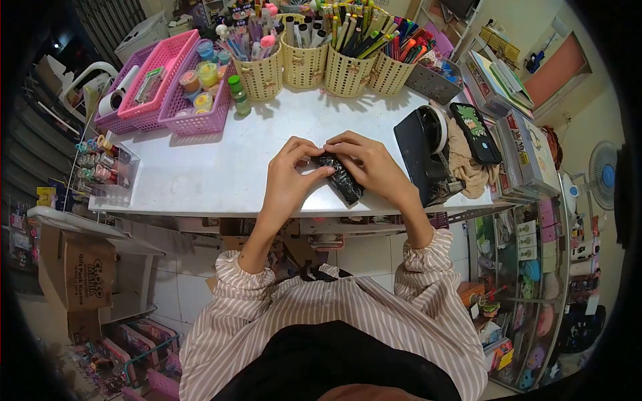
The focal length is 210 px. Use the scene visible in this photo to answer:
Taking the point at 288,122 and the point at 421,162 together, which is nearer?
the point at 421,162

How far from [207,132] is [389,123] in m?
0.336

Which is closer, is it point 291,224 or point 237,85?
point 237,85

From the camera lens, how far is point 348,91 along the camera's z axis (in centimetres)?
35.3

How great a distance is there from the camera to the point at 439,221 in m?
0.803

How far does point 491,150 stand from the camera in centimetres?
30.1

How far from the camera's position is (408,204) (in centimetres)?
26.8

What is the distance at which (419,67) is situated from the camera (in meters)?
0.324

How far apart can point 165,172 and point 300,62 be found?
307mm

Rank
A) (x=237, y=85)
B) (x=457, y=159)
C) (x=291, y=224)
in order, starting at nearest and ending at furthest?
(x=237, y=85), (x=457, y=159), (x=291, y=224)

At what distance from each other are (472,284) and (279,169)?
1.995m

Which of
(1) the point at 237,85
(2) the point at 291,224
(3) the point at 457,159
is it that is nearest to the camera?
(1) the point at 237,85

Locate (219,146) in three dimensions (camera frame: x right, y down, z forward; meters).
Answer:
(-0.169, -0.086, 0.324)

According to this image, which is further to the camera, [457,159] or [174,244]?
[174,244]

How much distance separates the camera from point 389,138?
0.351 meters

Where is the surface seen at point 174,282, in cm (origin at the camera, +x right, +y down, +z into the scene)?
(-101.7, 61.8, 112.4)

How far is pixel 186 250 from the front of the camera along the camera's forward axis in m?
0.797

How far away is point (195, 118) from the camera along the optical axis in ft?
0.908

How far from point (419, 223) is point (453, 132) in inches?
8.18

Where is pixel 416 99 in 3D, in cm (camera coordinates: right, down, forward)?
(22.6, -21.9, 38.8)

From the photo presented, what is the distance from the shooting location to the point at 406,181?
27.0 cm

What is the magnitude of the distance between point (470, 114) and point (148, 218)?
3.401ft

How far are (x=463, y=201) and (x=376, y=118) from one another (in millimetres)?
237
